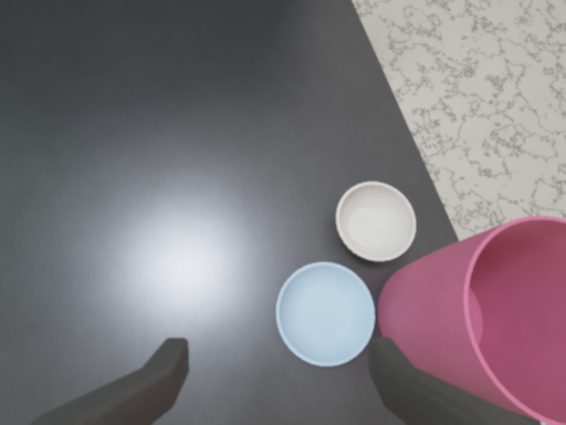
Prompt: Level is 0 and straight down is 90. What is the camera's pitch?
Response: Approximately 73 degrees.

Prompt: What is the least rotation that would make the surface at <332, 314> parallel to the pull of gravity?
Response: Approximately 90 degrees.

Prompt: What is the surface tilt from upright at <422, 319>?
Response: Approximately 2 degrees.

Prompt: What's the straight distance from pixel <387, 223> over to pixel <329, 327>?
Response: Approximately 5.5 inches.

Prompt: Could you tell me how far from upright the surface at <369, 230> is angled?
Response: Approximately 90 degrees.

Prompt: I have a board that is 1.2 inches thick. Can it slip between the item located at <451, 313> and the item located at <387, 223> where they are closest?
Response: No.

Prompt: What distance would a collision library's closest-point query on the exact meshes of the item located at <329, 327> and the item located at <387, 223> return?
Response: Approximately 0.7 inches.

